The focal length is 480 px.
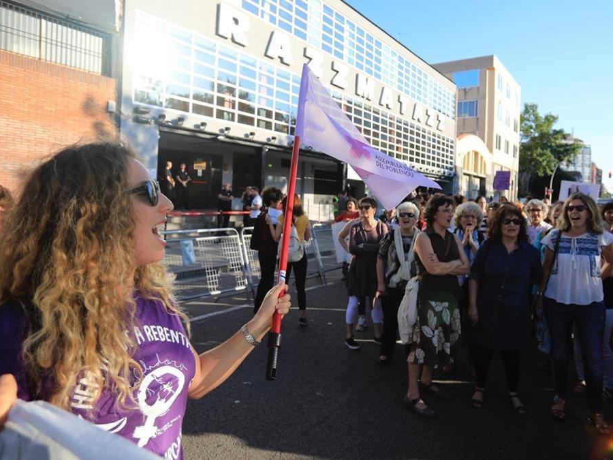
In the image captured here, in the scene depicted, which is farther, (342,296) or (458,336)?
(342,296)

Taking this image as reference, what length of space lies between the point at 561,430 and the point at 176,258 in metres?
6.04

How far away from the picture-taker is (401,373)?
5.08 meters

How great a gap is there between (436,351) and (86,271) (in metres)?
3.64

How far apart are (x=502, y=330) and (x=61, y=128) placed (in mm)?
13470

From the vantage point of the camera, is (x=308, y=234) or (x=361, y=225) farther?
(x=308, y=234)

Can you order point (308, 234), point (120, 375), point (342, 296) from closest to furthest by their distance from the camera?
point (120, 375) < point (308, 234) < point (342, 296)

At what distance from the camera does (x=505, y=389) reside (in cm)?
474

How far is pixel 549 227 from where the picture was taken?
6289 mm

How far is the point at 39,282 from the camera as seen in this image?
1.28 metres

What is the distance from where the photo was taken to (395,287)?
513 centimetres

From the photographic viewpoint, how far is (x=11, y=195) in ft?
4.72

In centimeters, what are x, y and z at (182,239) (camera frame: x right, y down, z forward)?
(-205, 16, 797)

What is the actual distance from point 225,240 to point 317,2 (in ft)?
58.0

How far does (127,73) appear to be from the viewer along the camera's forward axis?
14.8m

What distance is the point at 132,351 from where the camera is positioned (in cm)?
140

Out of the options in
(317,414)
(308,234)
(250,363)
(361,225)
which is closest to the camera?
(317,414)

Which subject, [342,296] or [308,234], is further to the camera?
[342,296]

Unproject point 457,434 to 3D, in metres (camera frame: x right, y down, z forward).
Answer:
(1.20, 1.62, 3.78)

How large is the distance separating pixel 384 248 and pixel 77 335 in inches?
174

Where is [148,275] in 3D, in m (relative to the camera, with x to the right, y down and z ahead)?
(-0.56, 0.16, 1.70)

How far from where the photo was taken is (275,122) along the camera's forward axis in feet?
67.7

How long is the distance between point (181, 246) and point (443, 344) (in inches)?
194
